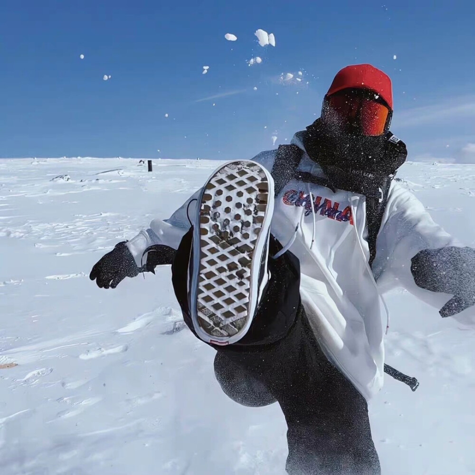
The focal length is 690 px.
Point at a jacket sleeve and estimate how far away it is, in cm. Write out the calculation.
Location: (177, 221)
Endpoints: (132, 254), (274, 151)
Size in pixels = sqrt((274 - 132)^2 + (254 - 151)^2) = 175 px
True size ≈ 52.8 cm
Distance from the camera = focal length * true size / size in pixels = 690 * 52.8 / 175 = 208.2 cm
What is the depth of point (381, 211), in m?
1.951
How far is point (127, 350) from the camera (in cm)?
274.7
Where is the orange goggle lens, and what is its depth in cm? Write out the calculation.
Location: (359, 113)
Endpoints: (327, 101), (387, 123)
Size in pixels = sqrt((387 - 327)^2 + (123 - 101)^2) = 64 px
True size ≈ 18.4 cm
Distance from the camera = focal length * true size / size in pixels = 690 * 18.4 / 64 = 198.4 cm
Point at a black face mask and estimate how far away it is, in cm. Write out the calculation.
Location: (355, 157)
Endpoints: (303, 142), (396, 170)
Size in pixels = sqrt((396 - 303)^2 + (170 - 142)^2) = 97 px
True size ≈ 27.0 cm
Distance from the camera = focal length * true size / size in pixels = 690 * 27.0 / 97 = 192.1 cm
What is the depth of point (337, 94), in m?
2.007
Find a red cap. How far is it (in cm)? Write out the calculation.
Location: (363, 81)
Endpoints: (335, 76), (392, 86)
Size in pixels = sqrt((392 - 335)^2 + (86 - 76)^2) = 58 px
True size ≈ 16.7 cm
Distance from the camera = focal length * true size / size in pixels = 690 * 16.7 / 58 = 198.7 cm
